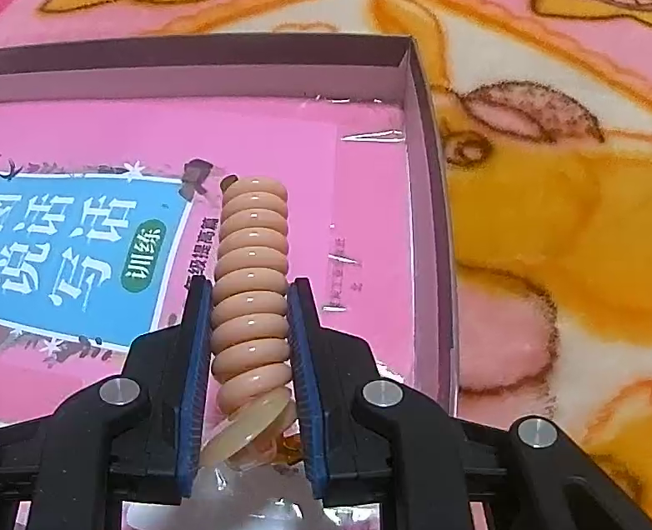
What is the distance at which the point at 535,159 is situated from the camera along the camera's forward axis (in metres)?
0.231

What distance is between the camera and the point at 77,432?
0.066m

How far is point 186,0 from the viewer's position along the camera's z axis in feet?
1.028

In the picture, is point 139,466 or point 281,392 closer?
point 139,466

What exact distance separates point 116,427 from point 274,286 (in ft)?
0.178

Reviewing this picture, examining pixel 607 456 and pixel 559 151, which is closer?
pixel 607 456

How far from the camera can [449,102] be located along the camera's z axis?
25.4 centimetres

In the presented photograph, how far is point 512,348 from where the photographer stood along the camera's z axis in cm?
18.2

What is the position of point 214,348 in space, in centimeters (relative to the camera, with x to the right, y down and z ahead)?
(-2.3, 1.8, 10.8)

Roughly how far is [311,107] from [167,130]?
0.074 m

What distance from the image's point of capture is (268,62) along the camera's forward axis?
9.42 inches

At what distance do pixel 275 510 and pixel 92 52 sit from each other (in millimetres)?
240

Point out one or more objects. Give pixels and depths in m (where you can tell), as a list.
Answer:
- yellowish translucent ring [244,433]
- peach spiral coil band [253,277]
- shallow grey-walled box [169,54]: 0.239 m

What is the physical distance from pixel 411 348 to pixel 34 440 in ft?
0.437

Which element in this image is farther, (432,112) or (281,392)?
(432,112)

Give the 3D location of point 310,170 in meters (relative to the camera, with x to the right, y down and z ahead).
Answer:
(-0.007, -0.042, 0.226)

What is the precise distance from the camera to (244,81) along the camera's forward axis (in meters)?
0.247

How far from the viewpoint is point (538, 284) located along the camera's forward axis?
19.5 cm
